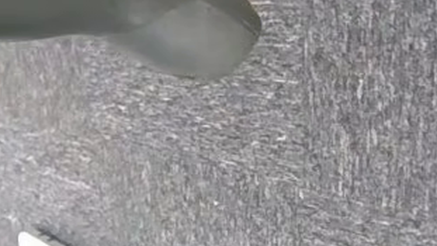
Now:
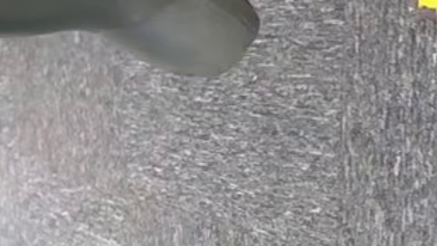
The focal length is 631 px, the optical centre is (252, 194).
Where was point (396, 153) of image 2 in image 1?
[359, 77]
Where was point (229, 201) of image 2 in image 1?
[196, 135]
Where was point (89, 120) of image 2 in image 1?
[47, 60]
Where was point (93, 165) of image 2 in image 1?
[55, 106]
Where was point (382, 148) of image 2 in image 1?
[345, 72]
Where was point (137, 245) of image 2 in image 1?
[105, 185]
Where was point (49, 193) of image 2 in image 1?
[12, 138]
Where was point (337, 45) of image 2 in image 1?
out of view
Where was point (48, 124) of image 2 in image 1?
[5, 67]
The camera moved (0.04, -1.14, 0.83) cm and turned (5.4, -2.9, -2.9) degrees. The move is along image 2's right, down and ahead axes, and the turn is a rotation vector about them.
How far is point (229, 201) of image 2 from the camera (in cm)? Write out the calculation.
In image 1: (196, 135)
Lens distortion: small
Corrected for the turn = (196, 135) rotated by (-5.4, 2.9, 2.9) degrees = (230, 193)
Disparity in y = 193 − 201 = -8 px, too small to triangulate
Depth by eye ≈ 83.9 cm
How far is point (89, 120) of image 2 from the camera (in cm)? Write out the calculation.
In image 1: (47, 60)
Lens distortion: small
Corrected for the turn = (47, 60) rotated by (-5.4, 2.9, 2.9) degrees = (90, 114)
Disparity in y = 114 − 120 = -6 px, too small to triangulate
Depth by eye ≈ 108.2 cm
